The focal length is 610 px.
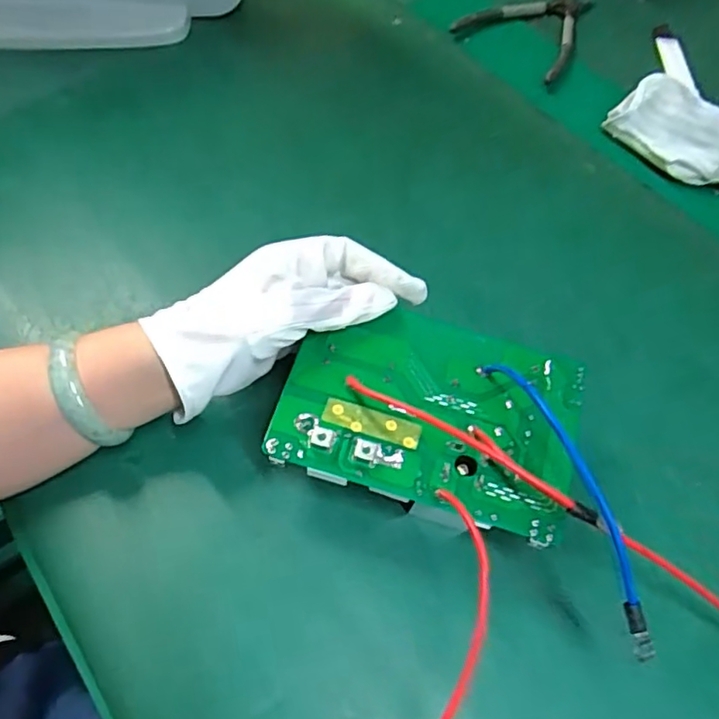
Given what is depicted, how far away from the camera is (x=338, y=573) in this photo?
34.4cm

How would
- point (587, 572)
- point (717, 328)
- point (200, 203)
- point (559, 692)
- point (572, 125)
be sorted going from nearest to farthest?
point (559, 692) < point (587, 572) < point (717, 328) < point (200, 203) < point (572, 125)

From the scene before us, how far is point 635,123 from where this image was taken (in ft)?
1.731

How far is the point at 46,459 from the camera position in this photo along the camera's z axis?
0.331 metres

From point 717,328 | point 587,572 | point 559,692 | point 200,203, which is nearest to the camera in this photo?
point 559,692

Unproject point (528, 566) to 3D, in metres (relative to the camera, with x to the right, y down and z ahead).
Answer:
(0.095, 0.119, 0.351)

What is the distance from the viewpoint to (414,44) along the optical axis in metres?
0.594

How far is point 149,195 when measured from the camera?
1.649ft

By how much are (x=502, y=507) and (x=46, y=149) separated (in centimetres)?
45.3

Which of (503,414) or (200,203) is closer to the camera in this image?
(503,414)

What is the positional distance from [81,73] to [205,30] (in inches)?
4.82

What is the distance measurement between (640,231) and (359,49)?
11.58 inches

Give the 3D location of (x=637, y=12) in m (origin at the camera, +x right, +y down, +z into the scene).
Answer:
(0.263, -0.331, 0.645)

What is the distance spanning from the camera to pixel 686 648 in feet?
1.118

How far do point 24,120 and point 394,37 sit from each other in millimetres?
337

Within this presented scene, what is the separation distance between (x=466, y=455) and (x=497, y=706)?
131 millimetres

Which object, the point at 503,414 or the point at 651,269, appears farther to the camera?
the point at 651,269

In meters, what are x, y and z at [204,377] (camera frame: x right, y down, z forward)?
(-0.083, 0.010, 0.318)

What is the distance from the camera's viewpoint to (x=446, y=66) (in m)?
0.578

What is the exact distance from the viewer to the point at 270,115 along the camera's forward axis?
54.7 centimetres

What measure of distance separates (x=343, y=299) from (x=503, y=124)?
0.282m

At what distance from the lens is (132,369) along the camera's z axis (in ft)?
1.035

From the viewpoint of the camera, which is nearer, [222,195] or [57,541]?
[57,541]
